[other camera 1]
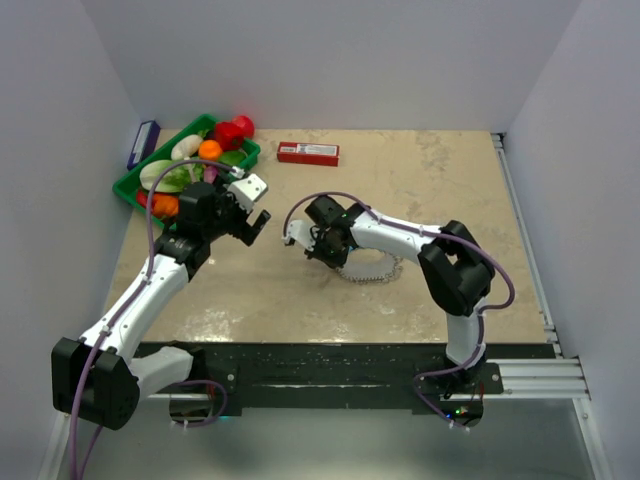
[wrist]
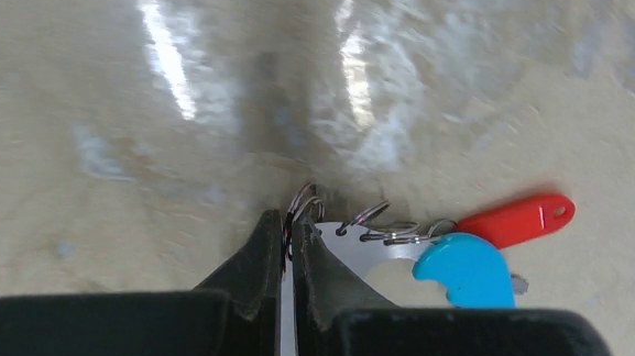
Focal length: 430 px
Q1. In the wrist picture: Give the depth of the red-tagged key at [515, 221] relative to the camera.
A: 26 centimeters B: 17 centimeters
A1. B

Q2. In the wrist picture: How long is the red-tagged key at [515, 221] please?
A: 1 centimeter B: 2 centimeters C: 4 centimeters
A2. C

